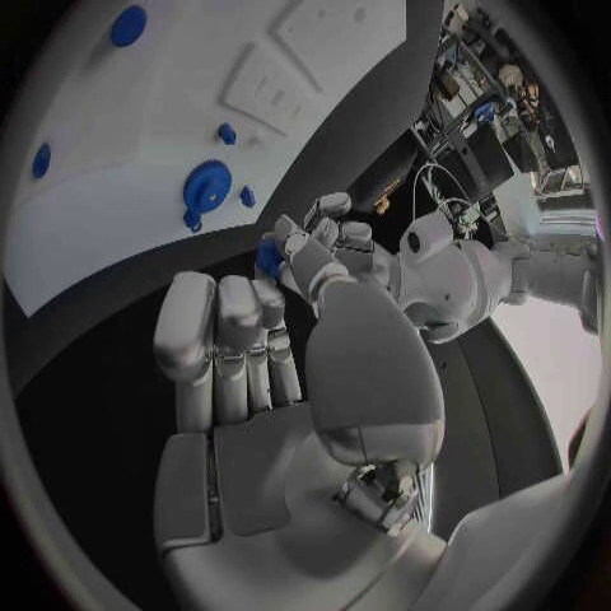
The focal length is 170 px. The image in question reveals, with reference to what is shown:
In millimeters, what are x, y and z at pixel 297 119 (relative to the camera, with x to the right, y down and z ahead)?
(-4, -186, 168)

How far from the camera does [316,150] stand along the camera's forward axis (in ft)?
0.873

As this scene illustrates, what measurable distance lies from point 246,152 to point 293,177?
147mm

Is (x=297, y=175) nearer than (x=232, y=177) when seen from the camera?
No

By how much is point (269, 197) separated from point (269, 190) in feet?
0.063

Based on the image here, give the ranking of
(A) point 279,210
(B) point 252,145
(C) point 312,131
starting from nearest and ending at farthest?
(B) point 252,145 → (C) point 312,131 → (A) point 279,210

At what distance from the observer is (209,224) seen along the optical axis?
0.229 metres

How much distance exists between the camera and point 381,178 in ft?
3.481

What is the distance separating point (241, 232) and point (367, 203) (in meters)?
1.282

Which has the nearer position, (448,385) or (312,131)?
(312,131)

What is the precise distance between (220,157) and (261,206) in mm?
152

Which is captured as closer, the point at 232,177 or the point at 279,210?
the point at 232,177

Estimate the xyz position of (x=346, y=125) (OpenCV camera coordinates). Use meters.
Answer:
(0.086, -0.263, 0.243)

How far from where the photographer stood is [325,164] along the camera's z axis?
33.2cm

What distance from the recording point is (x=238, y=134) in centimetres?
14.1

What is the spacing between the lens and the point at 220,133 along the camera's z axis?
122mm

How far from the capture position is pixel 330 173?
1.256 feet

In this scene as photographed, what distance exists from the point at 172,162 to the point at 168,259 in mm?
146

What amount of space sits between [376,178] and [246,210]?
1.174 metres

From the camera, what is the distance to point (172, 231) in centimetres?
17.6

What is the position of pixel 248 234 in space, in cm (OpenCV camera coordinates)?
(-11.8, -12.8, 37.2)

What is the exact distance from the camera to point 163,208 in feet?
0.462

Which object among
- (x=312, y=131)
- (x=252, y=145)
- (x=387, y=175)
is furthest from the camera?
(x=387, y=175)
